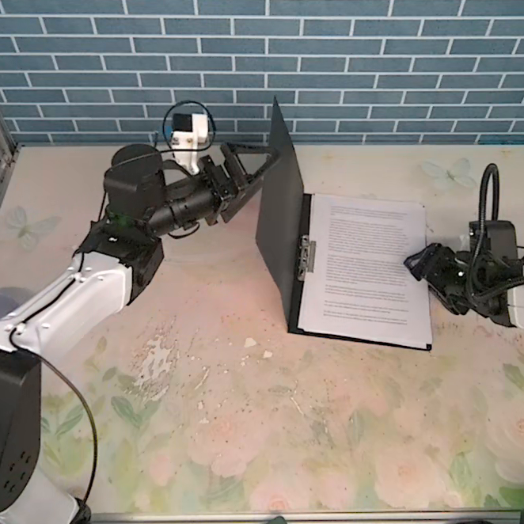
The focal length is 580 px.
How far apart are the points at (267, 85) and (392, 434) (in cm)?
67.6
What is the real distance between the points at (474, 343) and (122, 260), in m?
0.624
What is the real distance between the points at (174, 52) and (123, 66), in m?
0.107
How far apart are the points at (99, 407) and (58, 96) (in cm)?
62.8
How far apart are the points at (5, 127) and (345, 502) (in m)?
0.976
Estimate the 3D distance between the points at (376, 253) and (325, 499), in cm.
43.1
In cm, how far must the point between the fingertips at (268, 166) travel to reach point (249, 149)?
7.1
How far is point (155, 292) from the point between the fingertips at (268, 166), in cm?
23.2
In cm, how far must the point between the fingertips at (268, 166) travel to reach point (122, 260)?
25.3
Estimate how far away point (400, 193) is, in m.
1.166
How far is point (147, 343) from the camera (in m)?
0.951
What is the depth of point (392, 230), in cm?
110.4
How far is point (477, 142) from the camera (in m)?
1.292
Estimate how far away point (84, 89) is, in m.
1.171
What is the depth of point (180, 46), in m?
1.085
